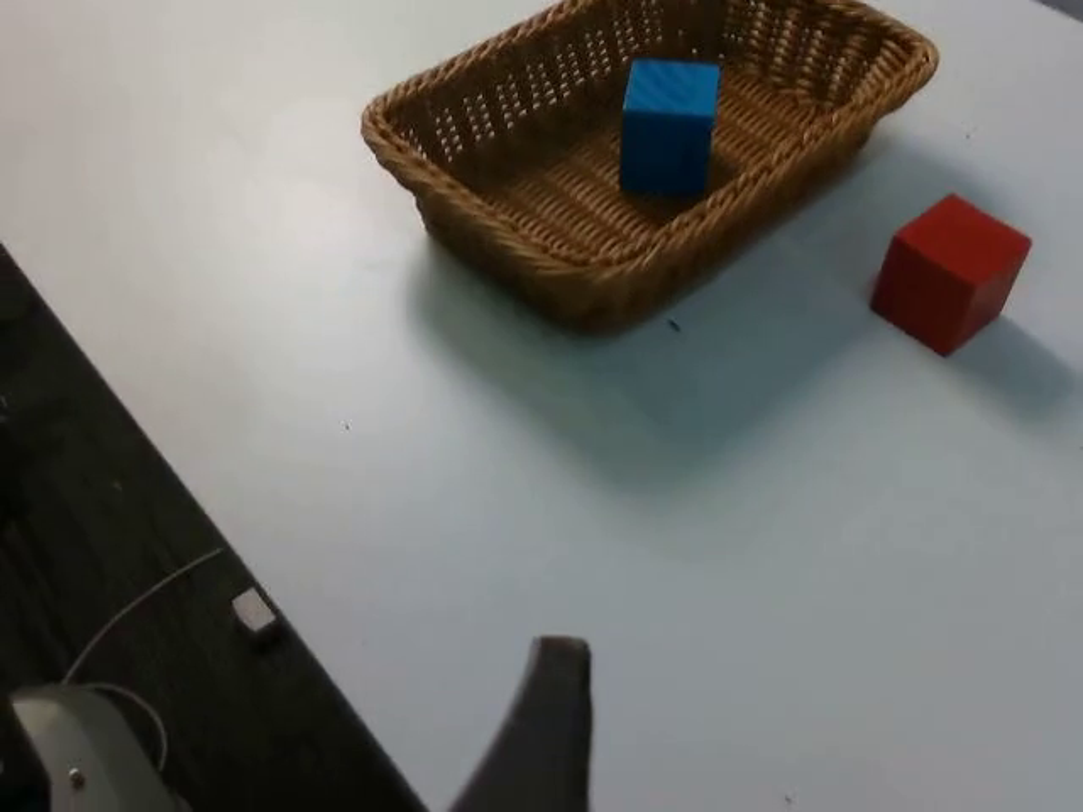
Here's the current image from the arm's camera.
Input: Compared to 0.02 meters, is the blue cube near (669, 124) wider? Answer in JSON.
Output: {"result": true}
Input: Would you mind estimating how wide the red cube near (948, 273) is, in m? Answer in JSON.
Output: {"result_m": 0.069}
Input: Need to know how long the blue cube near (669, 124) is before moving on. Use m. Answer in JSON.
Output: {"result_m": 0.075}
Input: Quick check: how far is the basket near (493, 246) from the blue cube near (669, 124), in m? Answer in JSON.
Output: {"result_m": 0.136}
